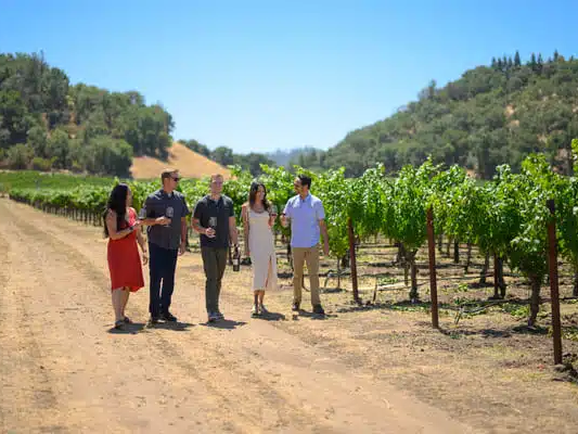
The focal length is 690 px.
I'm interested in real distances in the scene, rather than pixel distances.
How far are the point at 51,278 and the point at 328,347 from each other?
856 cm

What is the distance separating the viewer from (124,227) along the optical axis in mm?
8087

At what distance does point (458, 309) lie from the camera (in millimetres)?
10226

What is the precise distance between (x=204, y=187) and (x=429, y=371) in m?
19.0

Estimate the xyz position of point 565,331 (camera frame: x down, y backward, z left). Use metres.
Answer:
(1.41, -8.54, -3.42)

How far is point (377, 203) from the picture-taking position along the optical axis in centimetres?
1364

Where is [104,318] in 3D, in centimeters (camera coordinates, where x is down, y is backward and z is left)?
(136, -922, 248)

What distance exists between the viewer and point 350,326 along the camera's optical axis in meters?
8.99

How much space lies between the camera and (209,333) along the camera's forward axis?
8.19m

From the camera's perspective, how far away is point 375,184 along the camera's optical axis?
14.0 meters

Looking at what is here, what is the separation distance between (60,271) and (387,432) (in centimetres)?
1237

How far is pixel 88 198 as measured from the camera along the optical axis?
43.3m

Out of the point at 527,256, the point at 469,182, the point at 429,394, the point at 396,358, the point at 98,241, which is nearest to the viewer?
the point at 429,394

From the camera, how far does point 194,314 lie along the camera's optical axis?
9.75 meters

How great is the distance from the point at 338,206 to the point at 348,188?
1.72 ft

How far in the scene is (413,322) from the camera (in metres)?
9.30

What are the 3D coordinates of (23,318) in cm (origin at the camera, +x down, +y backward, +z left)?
(136, -921, 357)

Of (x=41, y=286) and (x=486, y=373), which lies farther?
(x=41, y=286)

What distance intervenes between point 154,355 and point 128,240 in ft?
5.93

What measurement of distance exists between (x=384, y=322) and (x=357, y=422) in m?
4.47

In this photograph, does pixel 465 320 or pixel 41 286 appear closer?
pixel 465 320

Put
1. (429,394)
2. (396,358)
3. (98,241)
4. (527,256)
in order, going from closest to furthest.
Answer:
(429,394)
(396,358)
(527,256)
(98,241)
